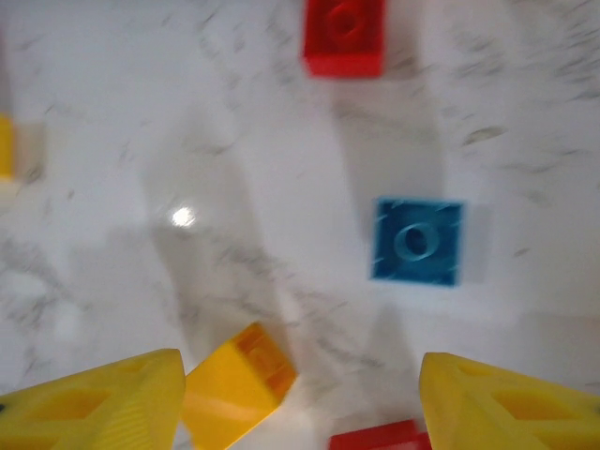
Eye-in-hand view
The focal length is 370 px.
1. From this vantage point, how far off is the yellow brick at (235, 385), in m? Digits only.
0.140
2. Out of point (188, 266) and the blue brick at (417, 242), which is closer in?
blue brick at (417, 242)
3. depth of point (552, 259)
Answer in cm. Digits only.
14.5
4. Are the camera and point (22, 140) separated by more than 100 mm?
Yep.
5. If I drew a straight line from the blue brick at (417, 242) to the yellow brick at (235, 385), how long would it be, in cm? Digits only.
8.7
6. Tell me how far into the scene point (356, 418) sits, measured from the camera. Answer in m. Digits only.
0.161
